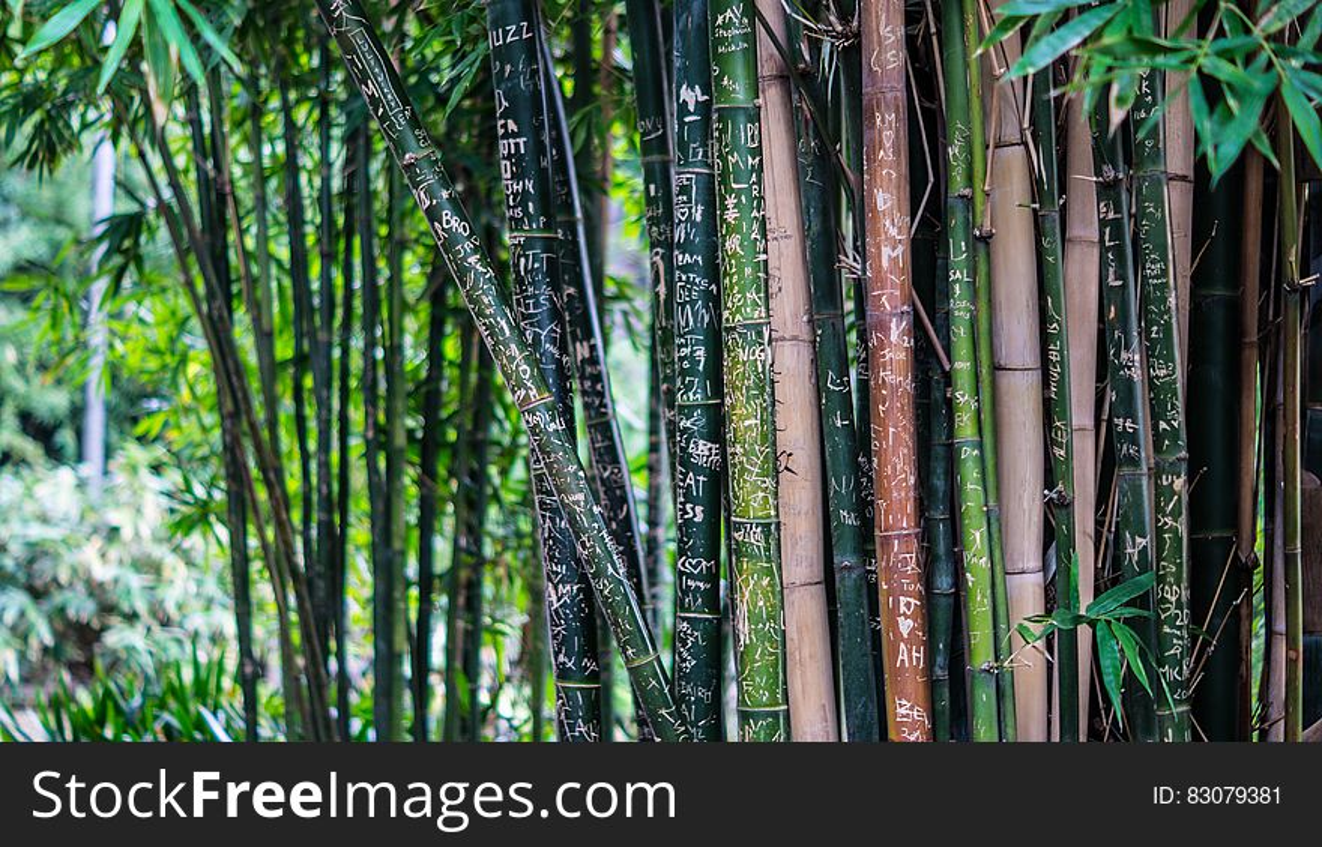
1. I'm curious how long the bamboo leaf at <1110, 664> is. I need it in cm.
Around 18 cm long.
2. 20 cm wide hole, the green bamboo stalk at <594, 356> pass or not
yes
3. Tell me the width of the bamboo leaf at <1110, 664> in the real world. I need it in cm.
That'd be about 4 cm.
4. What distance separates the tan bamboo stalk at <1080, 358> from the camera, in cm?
357 cm, roughly.
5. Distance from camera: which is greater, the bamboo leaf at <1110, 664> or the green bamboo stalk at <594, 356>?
It's the green bamboo stalk.
